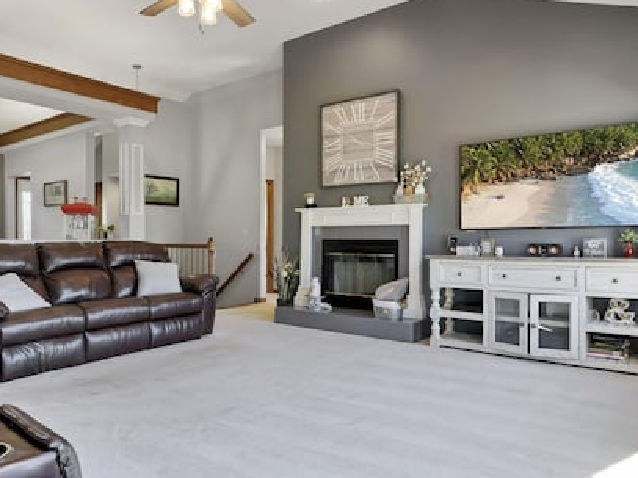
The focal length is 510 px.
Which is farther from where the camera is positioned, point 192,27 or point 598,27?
point 192,27

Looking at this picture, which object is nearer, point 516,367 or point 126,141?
point 516,367

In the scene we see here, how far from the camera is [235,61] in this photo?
7.01 m

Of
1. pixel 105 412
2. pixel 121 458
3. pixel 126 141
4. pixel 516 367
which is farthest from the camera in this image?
pixel 126 141

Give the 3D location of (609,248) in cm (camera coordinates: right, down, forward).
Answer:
(242, 9, 450)

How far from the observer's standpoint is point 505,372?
3.88 meters

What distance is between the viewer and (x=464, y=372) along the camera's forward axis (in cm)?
385

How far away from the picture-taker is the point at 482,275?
179 inches

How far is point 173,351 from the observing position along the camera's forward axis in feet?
14.3

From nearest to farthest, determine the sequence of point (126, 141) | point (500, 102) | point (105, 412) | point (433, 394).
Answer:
point (105, 412) < point (433, 394) < point (500, 102) < point (126, 141)

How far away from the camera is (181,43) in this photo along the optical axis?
20.2 feet

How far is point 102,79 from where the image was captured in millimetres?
6866

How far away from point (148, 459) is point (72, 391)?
1319 millimetres

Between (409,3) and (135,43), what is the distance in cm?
319

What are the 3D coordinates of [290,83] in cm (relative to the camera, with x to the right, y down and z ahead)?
(-38, -199, 666)

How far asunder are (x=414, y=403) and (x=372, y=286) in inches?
114

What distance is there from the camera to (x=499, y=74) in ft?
16.9

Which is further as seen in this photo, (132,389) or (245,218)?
(245,218)

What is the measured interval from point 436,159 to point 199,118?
4.48 m

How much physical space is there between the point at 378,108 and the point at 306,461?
175 inches

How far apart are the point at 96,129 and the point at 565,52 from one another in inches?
264

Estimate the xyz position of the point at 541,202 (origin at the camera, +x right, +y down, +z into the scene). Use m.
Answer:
(1.99, -0.32, 4.80)

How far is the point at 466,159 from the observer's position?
5237mm
